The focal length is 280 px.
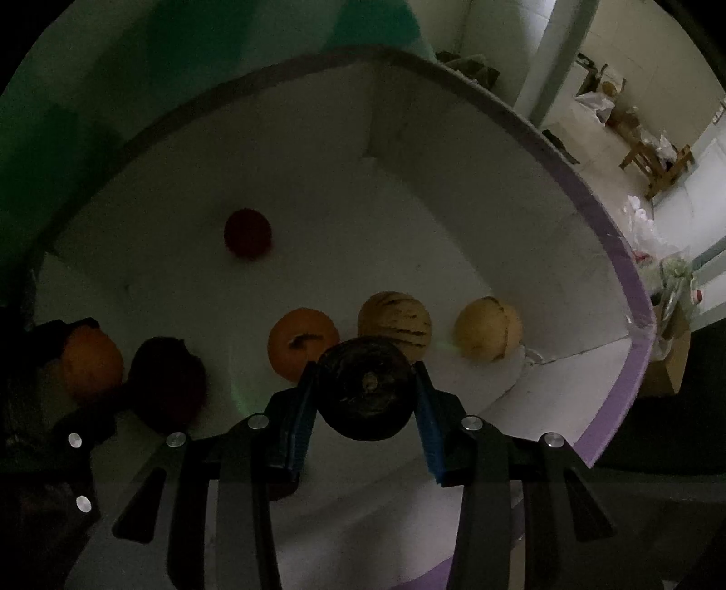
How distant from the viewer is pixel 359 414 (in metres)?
0.103

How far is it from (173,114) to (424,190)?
0.677ft

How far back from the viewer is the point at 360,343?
0.113 meters

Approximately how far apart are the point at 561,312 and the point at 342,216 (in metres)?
0.187

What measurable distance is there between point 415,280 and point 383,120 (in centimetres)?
14.7

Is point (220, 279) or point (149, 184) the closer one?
point (149, 184)

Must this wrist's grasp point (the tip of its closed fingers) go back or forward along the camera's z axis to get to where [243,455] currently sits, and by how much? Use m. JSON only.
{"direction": "back", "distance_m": 0.068}

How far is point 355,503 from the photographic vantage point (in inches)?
6.11

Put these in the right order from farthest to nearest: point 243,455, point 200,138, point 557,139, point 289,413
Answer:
point 557,139 → point 200,138 → point 289,413 → point 243,455

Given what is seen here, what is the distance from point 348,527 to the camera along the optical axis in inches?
5.32

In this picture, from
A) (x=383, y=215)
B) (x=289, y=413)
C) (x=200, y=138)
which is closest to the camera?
(x=289, y=413)

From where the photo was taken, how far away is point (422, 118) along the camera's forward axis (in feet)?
0.583

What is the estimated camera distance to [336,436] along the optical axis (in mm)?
175

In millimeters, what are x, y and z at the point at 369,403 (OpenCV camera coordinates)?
(2, 40, 103)

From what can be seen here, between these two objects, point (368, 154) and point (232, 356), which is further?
point (368, 154)

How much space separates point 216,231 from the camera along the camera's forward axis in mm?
219

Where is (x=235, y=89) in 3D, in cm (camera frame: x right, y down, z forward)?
(-8.4, -13.7, 12.7)

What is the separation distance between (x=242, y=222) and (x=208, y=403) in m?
0.140

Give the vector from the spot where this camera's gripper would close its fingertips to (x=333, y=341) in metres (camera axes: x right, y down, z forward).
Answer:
(-0.021, -0.011, 0.042)

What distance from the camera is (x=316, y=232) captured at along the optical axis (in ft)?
0.729

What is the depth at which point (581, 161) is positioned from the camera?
936 millimetres

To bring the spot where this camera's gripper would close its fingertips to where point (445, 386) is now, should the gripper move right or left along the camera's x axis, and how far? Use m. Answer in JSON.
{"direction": "right", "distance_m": 0.057}

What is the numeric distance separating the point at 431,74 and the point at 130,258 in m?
0.282

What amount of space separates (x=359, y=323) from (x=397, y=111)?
0.175 meters

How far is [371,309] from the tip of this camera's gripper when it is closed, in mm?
57

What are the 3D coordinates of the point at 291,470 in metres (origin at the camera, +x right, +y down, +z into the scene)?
(-0.021, 0.047, 0.065)
